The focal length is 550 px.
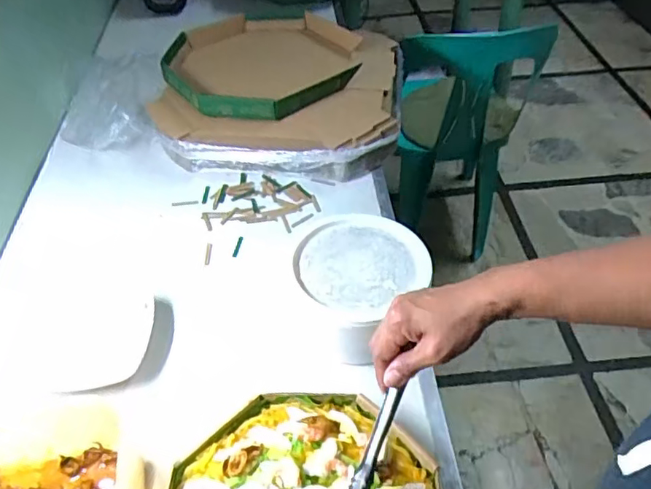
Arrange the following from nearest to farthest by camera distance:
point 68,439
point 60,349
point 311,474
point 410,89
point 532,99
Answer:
point 311,474
point 68,439
point 60,349
point 410,89
point 532,99

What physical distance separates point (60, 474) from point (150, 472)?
0.302ft

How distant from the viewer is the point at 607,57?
2346 millimetres

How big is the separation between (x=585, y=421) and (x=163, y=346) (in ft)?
3.543

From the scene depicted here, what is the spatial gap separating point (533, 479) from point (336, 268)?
2.975ft

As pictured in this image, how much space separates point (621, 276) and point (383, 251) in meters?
0.286

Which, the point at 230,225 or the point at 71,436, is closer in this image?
the point at 71,436

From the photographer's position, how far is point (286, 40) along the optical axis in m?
1.093

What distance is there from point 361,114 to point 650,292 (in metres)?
0.625

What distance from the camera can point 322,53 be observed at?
1060 mm

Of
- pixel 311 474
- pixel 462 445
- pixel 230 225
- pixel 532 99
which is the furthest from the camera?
pixel 532 99

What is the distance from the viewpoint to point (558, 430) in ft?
4.272

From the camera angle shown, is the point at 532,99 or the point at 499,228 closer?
the point at 499,228

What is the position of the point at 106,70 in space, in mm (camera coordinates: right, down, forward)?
(-425, -337, 1067)

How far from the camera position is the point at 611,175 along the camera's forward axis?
189.1 cm

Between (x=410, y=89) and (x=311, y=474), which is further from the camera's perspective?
(x=410, y=89)

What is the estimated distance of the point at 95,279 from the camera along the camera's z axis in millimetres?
760

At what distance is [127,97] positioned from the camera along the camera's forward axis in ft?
3.550

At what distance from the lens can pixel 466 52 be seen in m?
1.201

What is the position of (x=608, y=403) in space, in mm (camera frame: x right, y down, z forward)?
(707, 396, 1368)

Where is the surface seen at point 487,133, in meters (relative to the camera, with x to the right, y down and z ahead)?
(0.412, -0.281, 1.397)

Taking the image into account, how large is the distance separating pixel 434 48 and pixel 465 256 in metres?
0.644

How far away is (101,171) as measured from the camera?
94.6 centimetres
